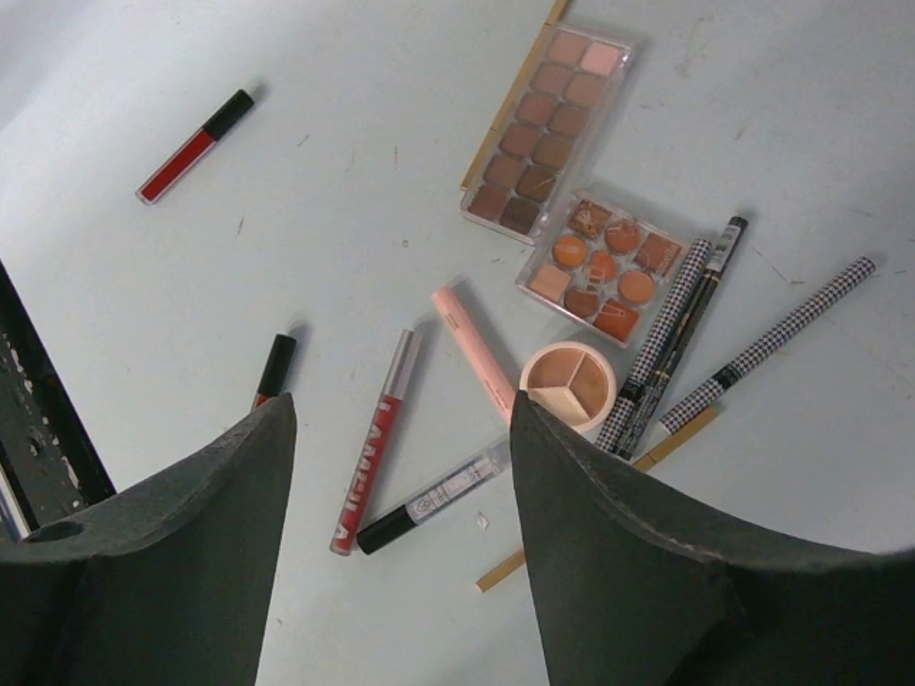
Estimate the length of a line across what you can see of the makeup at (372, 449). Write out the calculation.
True size ≈ 13.1 cm
Edge pixels: (337, 553), (413, 333)
Size in the image = √((413 − 337)² + (553 − 333)²) = 233 px
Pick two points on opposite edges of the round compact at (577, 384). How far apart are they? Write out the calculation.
True size ≈ 4.6 cm
Edge pixels: (535, 355), (610, 407)
Size in the image = √((610 − 535)² + (407 − 355)²) = 91 px
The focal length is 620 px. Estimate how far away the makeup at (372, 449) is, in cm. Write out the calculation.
Depth = focal length × true size / size in the image = 620 × 13.1 / 233 = 34.9 cm
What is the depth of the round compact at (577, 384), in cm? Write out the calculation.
Depth = focal length × true size / size in the image = 620 × 4.6 / 91 = 31.3 cm
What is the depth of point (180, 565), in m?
0.074
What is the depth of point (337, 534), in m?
0.350
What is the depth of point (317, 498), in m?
0.366
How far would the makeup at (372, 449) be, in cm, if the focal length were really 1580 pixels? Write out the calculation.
Depth = focal length × true size / size in the image = 1580 × 13.1 / 233 = 88.8 cm
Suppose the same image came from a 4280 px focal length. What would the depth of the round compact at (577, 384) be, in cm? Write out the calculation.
Depth = focal length × true size / size in the image = 4280 × 4.6 / 91 = 216.4 cm
